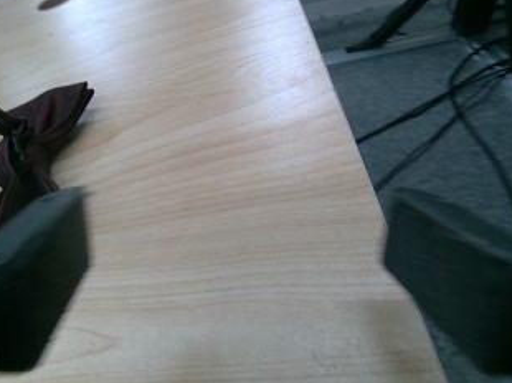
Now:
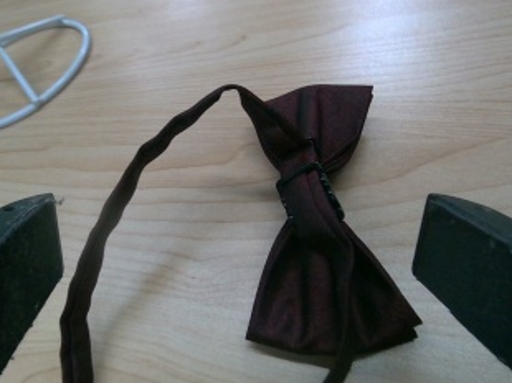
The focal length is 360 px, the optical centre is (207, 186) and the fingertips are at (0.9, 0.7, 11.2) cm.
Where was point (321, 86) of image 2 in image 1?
[57, 88]
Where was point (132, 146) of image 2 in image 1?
out of view
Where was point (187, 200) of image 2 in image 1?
out of view
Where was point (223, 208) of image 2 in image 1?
out of view
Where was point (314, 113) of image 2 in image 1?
[47, 105]
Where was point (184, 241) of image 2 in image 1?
out of view
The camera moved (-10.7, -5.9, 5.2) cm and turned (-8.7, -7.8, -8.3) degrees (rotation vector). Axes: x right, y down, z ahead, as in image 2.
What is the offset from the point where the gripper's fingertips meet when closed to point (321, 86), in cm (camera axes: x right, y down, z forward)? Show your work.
Match in image 1: (57, 88)
Lens distortion: small
With the camera's turn undone = (57, 88) rotated by (8.7, 7.8, 8.3) degrees = (124, 14)
Shift in x = 124 − 321 = -197 px
Pixels from centre = 124 − 207 = -83 px
Depth = (focal length × move right − pixels from centre × move ahead) ÷ shift = (360 × (-10.7) − (-83) × 5.2) ÷ (-197) = (-3852 − (-431.6)) ÷ (-197) = -3420.4 ÷ (-197) = 17.4 cm
Right of the camera = (x − centre x) × depth ÷ focal length = (321 − 207) × 17.4 ÷ 360 = 5.5 cm
Down from the camera = (y − centre y) × depth ÷ focal length = (86 − 186) × 17.4 ÷ 360 = -4.8 cm
From the fingertips = (right, down, depth) − fingertips = (5.5, -4.8, 17.4) − (0.9, 0.7, 11.2) = (4.6, -5.5, 6.2) cm
Between the fingers? no
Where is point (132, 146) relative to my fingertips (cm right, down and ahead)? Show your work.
Match in image 1: out of view, so can't triangulate
Depth by eye ≈ 21.4 cm
Right of the camera = (x − centre x) × depth ÷ focal length = (132 − 207) × 21.4 ÷ 360 = -4.5 cm
Down from the camera = (y − centre y) × depth ÷ focal length = (146 − 186) × 21.4 ÷ 360 = -2.4 cm
From the fingertips = (right, down, depth) − fingertips = (-4.5, -2.4, 21.4) − (0.9, 0.7, 11.2) = (-5.4, -3.1, 10.2) cm
Between the fingers? no
